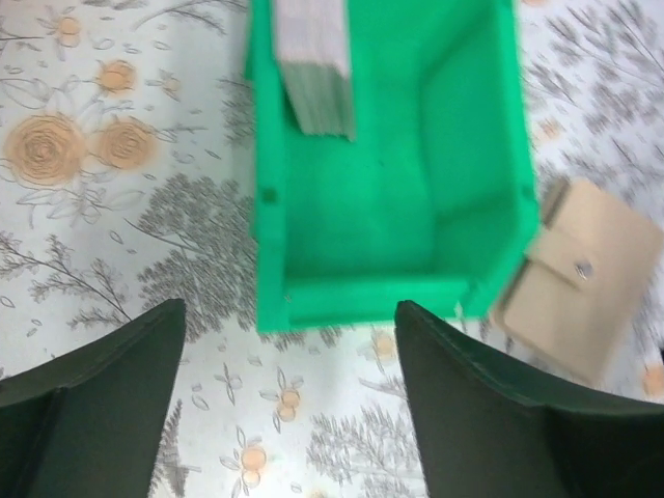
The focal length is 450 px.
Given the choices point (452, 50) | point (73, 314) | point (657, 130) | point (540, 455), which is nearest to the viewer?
point (540, 455)

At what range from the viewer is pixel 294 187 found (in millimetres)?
254

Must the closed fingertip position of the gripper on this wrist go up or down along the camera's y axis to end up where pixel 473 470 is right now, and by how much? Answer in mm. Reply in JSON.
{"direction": "down", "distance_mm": 23}

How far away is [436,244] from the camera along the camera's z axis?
26.6cm

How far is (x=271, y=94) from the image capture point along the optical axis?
17.7cm

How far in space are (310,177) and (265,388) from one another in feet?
0.40

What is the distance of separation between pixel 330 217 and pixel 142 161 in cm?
10.9

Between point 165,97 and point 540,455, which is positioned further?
point 165,97

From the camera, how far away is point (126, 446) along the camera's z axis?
95 millimetres

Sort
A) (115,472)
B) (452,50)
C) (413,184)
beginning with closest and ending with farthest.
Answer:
(115,472)
(452,50)
(413,184)

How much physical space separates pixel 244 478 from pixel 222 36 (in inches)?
9.75

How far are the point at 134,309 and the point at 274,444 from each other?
4.11 inches

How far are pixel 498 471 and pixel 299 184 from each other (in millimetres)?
198

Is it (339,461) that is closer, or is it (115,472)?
(115,472)

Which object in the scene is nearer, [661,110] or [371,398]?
[371,398]

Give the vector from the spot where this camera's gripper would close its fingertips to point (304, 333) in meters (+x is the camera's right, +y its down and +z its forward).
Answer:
(-0.002, 0.027, 0.100)

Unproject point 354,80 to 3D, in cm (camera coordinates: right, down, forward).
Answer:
(1.3, -10.1, 27.0)

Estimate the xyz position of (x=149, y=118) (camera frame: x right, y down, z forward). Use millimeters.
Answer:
(-102, -73, 241)

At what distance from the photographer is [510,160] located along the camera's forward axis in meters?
0.20

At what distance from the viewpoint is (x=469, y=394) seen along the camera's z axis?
3.59 inches

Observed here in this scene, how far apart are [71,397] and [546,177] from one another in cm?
29.6

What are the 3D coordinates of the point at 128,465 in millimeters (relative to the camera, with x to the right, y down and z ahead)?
(-46, 49, 96)

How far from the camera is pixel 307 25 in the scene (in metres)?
0.18

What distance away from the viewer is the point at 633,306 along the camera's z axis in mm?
279

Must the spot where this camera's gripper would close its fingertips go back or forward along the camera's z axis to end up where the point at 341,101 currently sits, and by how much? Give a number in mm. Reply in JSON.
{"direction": "forward", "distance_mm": 62}

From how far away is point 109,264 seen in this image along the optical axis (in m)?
0.23

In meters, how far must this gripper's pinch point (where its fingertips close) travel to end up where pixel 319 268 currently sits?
0.10
